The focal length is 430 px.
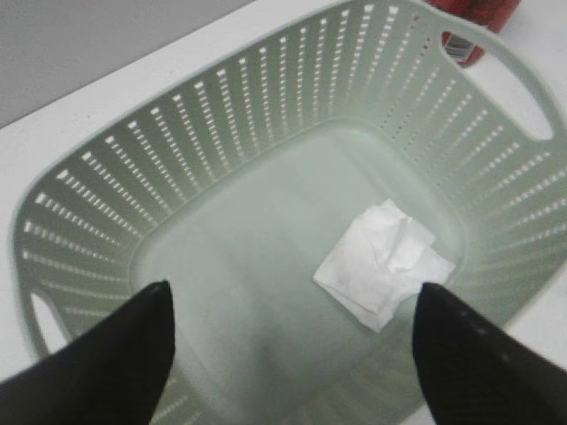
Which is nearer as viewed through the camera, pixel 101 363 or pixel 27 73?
pixel 101 363

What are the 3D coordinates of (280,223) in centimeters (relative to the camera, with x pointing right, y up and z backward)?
(-0.5, -2.0, -35.9)

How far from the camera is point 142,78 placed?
1.343ft

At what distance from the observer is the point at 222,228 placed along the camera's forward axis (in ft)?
1.162

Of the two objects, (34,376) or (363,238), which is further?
(363,238)

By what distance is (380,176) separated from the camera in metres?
0.376

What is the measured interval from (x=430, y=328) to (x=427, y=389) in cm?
1.7

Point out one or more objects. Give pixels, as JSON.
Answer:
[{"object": "basket", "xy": [222, 133]}]

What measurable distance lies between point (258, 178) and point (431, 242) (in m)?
0.150

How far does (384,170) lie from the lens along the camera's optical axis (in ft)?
1.239

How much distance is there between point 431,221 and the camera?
357mm

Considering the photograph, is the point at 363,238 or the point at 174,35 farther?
the point at 174,35

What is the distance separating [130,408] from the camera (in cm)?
9.2

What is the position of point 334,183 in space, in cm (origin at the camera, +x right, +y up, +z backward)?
(4.1, 1.4, -37.3)

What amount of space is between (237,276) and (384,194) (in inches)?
5.52

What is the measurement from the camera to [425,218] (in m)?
0.358

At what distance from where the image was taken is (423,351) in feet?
0.370

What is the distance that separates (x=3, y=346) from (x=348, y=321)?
253mm
